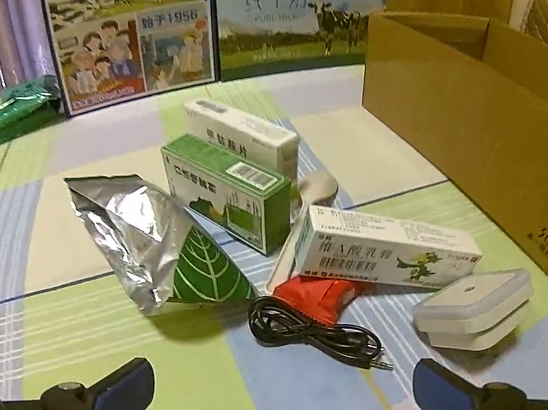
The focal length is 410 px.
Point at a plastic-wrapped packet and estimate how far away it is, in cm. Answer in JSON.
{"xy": [164, 257], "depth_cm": 25.3}
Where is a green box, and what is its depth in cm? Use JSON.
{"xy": [231, 190], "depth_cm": 29.1}
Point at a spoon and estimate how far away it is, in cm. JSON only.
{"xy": [320, 187], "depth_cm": 34.7}
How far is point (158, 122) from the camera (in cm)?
46.6
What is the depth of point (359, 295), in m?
0.288
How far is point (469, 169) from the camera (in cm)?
35.4
